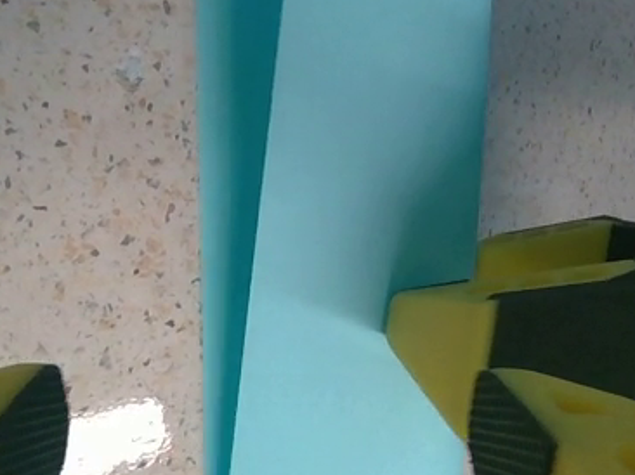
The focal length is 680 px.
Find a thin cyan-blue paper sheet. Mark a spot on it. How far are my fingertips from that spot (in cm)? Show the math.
Where the fingertips would meet: at (267, 397), depth ≈ 9.3 cm
Thin cyan-blue paper sheet: at (333, 467), depth ≈ 18.9 cm
Forward = object depth - fingertip depth = 18.9 - 9.3 = 9.6 cm
Right of the fingertips ≈ 2.0 cm
Down from the fingertips ≈ 5.5 cm
Total distance = √(forward² + right² + down²) = √(9.6² + 2.0² + 5.5²) = 11.2 cm
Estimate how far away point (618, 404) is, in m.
0.076
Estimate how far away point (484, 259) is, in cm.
22.2
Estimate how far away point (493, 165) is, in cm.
27.5
